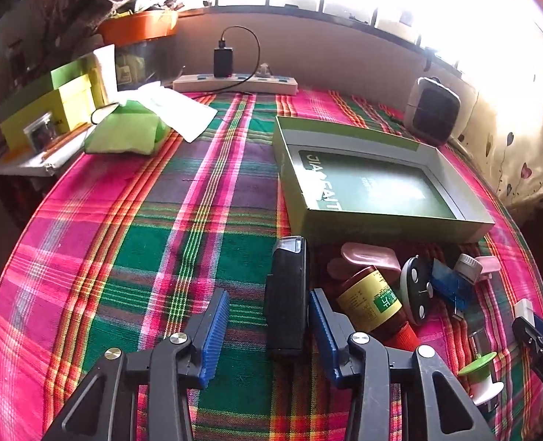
Operator: i need the depth for the surface at (420, 112)
A. 0.350 m
B. 0.726 m
Robot: A. 0.350 m
Operator: What's the as-the-crow-flies distance from the surface at (243, 377) to the surface at (157, 209)?
A. 0.139 m
B. 0.246 m
C. 0.078 m
D. 0.044 m
Robot: A. 0.139 m
Operator: How long would a straight line from the surface at (167, 260) to the surface at (244, 237) be?
A. 0.016 m
B. 0.055 m
C. 0.102 m
D. 0.030 m
Robot: B. 0.055 m
Operator: Would you say the surface at (271, 253) sits under 0.21 m away from the camera?
A. No
B. Yes
Robot: B. Yes
Operator: Relative to the surface at (243, 377), how far back does the surface at (244, 237) sit?
A. 0.098 m
B. 0.062 m
C. 0.039 m
Robot: B. 0.062 m
